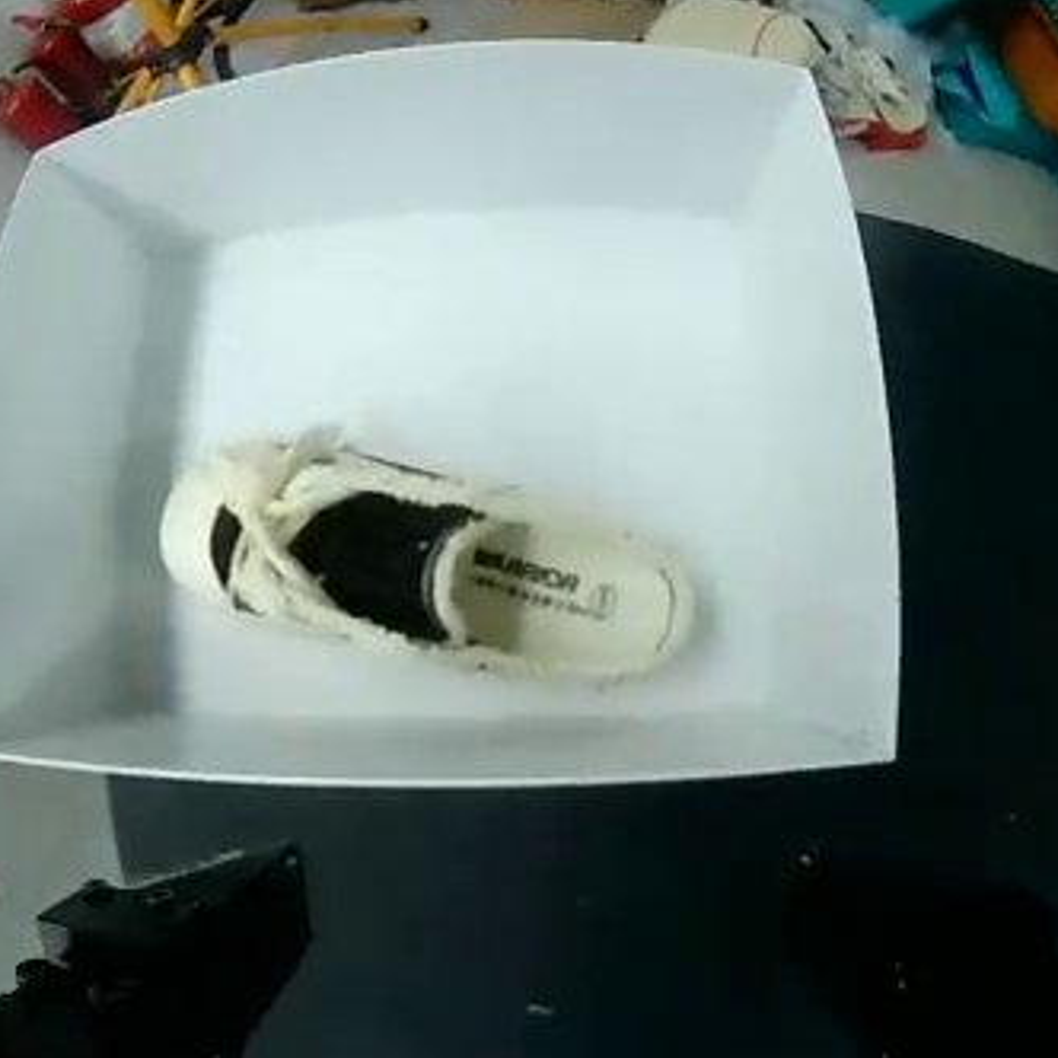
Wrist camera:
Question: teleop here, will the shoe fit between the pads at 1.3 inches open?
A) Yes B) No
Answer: B) No

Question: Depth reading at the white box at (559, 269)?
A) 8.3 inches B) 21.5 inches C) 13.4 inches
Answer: C) 13.4 inches

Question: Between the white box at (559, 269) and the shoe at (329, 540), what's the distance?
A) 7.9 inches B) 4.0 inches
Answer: A) 7.9 inches

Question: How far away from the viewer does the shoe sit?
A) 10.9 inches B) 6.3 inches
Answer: A) 10.9 inches

